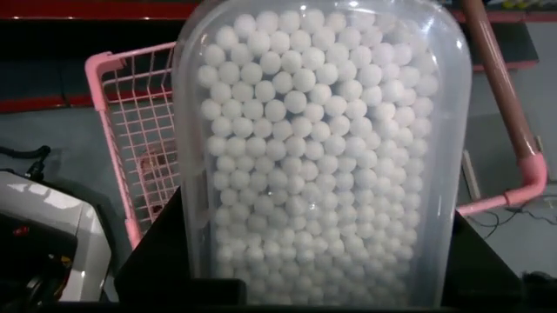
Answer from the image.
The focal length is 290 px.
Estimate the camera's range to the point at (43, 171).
The depth of the point at (43, 171) is 95.4 cm.
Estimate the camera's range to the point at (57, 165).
The depth of the point at (57, 165) is 96.7 cm.
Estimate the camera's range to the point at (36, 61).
The depth of the point at (36, 61) is 90.6 cm.
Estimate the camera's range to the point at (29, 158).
The depth of the point at (29, 158) is 93.8 cm.
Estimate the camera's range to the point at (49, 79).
The depth of the point at (49, 79) is 91.5 cm.
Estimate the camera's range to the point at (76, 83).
The depth of the point at (76, 83) is 93.8 cm.
